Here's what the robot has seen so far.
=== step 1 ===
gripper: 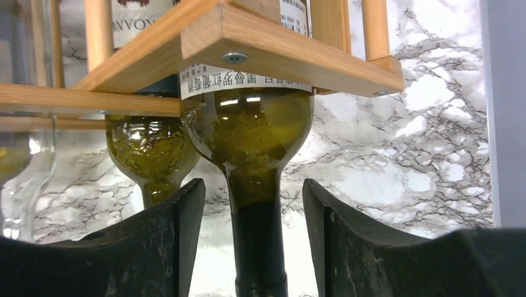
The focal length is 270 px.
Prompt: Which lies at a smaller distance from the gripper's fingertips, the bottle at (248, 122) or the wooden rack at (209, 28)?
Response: bottle

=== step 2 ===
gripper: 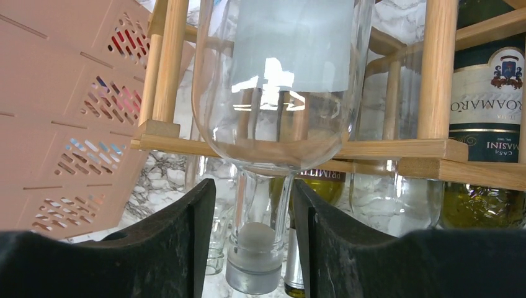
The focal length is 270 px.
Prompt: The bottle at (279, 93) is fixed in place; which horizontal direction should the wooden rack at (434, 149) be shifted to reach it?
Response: left

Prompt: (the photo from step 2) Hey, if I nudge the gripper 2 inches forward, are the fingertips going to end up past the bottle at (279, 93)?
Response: Yes

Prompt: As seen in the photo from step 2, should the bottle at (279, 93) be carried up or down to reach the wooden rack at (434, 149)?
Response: down

